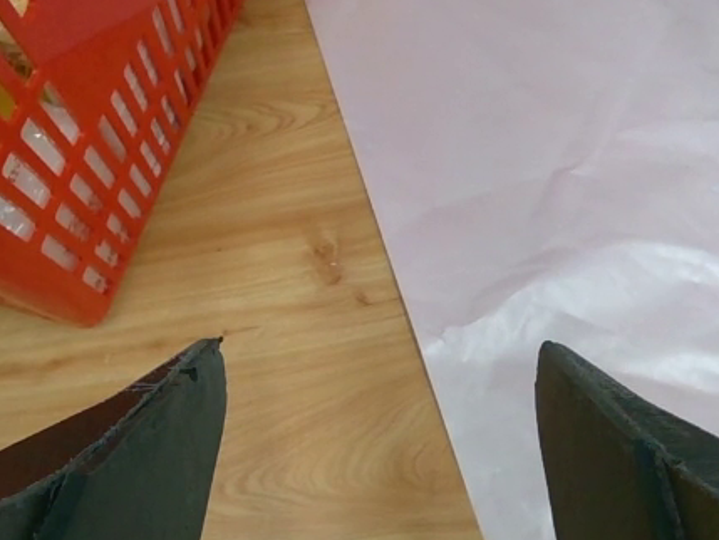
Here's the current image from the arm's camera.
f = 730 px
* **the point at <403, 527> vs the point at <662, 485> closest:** point at <662, 485>
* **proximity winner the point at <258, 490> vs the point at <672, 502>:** point at <672, 502>
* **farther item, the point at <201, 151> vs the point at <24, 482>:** point at <201, 151>
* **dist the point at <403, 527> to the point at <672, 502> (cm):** 29.7
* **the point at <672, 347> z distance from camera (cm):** 38.1
